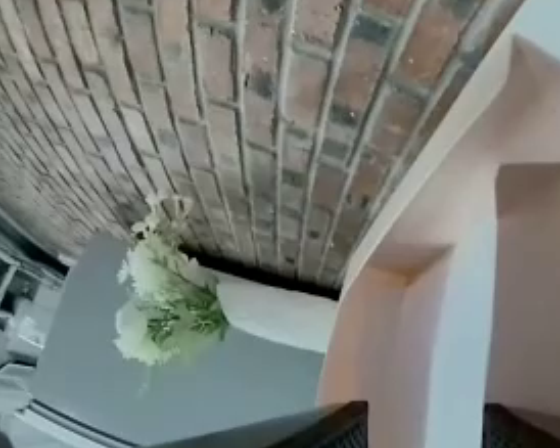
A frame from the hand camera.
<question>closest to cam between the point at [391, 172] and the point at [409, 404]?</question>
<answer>The point at [409, 404]</answer>
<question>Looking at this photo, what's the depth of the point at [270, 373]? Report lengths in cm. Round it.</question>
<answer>79 cm</answer>
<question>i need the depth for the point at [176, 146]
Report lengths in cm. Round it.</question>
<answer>60 cm</answer>
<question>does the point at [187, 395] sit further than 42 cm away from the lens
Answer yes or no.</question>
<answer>Yes</answer>
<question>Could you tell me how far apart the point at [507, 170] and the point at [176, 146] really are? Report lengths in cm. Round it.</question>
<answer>58 cm</answer>
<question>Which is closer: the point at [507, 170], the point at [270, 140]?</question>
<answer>The point at [507, 170]</answer>
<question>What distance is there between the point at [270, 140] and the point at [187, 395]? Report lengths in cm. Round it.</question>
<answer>66 cm</answer>
